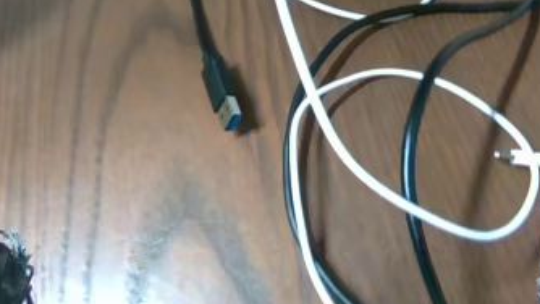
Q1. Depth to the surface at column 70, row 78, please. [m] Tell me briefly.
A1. The surface at column 70, row 78 has a depth from the camera of 0.273 m.

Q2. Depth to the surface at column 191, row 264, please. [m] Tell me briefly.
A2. The surface at column 191, row 264 has a depth from the camera of 0.224 m.

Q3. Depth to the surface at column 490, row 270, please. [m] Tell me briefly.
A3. The surface at column 490, row 270 has a depth from the camera of 0.209 m.

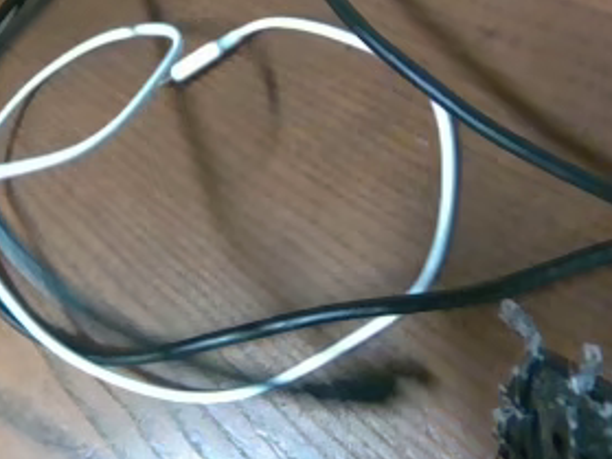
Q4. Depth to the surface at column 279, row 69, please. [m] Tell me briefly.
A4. The surface at column 279, row 69 has a depth from the camera of 0.226 m.

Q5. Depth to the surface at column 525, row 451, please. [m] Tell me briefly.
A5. The surface at column 525, row 451 has a depth from the camera of 0.102 m.

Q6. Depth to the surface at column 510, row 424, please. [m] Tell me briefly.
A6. The surface at column 510, row 424 has a depth from the camera of 0.106 m.

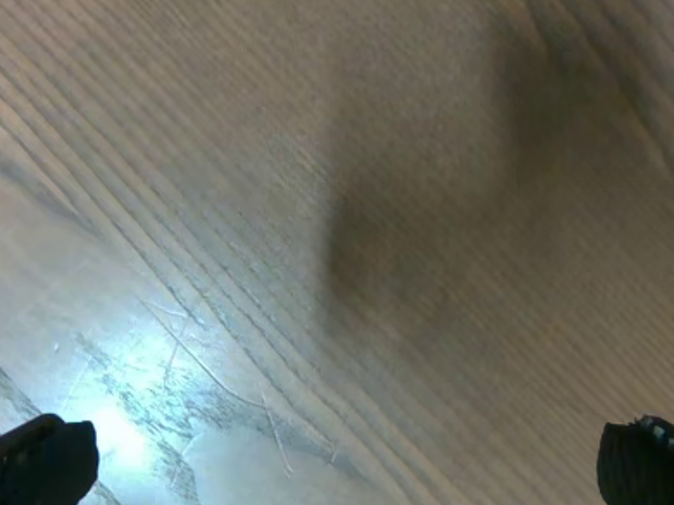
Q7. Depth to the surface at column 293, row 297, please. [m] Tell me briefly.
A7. The surface at column 293, row 297 has a depth from the camera of 0.231 m.

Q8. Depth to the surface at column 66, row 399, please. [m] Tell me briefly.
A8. The surface at column 66, row 399 has a depth from the camera of 0.228 m.

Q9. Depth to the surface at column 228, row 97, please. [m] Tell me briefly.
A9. The surface at column 228, row 97 has a depth from the camera of 0.231 m.

